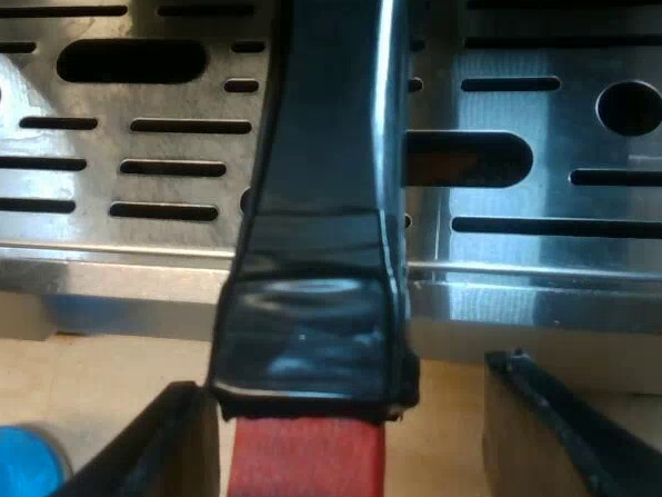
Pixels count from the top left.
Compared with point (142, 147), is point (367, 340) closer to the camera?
yes

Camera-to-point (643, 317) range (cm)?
18.4 cm

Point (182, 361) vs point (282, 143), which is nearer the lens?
point (282, 143)

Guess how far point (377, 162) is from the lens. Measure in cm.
9.7 cm

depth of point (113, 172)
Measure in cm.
22.8 cm

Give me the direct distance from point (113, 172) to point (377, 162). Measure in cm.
15.3 cm

